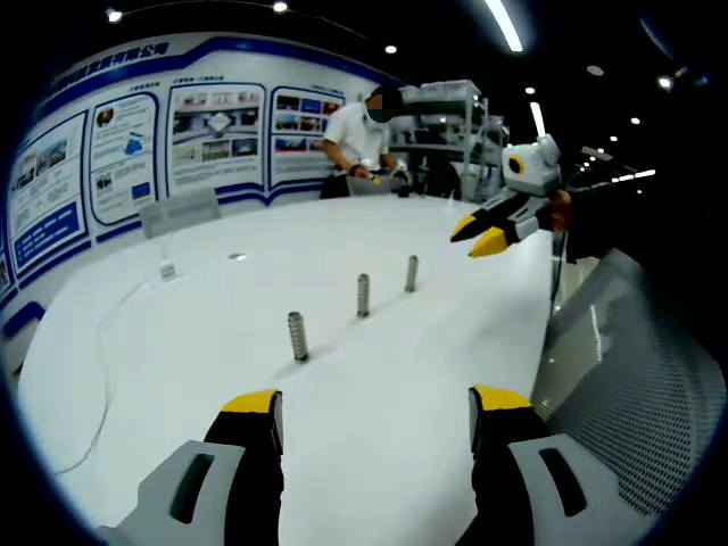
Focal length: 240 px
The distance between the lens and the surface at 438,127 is 99.2 inches.
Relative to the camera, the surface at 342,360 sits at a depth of 9.7 inches.
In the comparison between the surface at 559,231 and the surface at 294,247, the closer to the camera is the surface at 559,231.
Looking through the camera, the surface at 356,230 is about 28.3 inches away.
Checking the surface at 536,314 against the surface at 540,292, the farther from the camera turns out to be the surface at 540,292.
